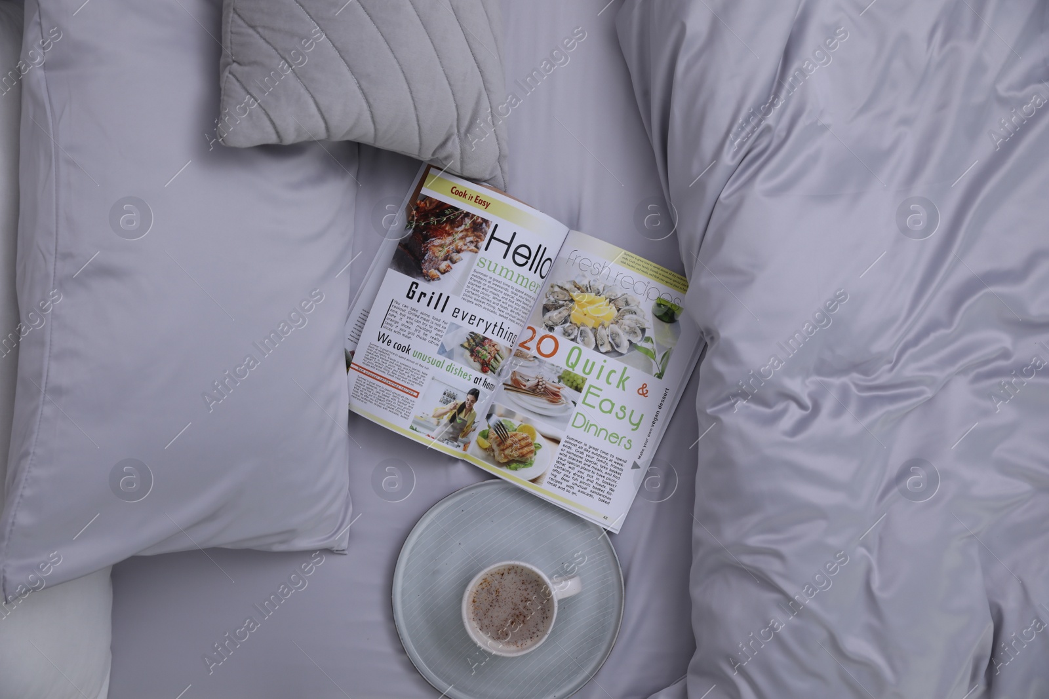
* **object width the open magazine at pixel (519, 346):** 355 millimetres.
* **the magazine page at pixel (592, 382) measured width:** 176 millimetres.
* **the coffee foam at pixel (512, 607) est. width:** 84 millimetres.
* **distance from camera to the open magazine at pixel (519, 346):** 852 millimetres.
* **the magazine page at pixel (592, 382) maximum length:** 274 millimetres.
